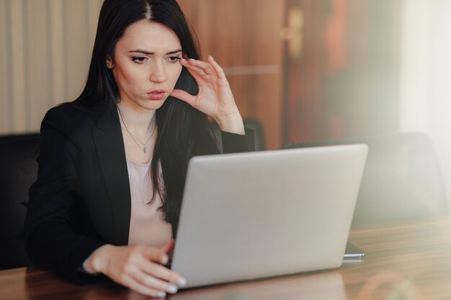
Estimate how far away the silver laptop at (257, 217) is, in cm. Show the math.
Edge pixels: (178, 223), (356, 206)
Physical span ≈ 30.2 cm
Apparent span = √((356 − 178)² + (223 − 206)²) = 179 px
Focal length ≈ 1020 px
Depth = focal length × physical span ÷ apparent span = 1020 × 30.2 ÷ 179 = 172.1 cm
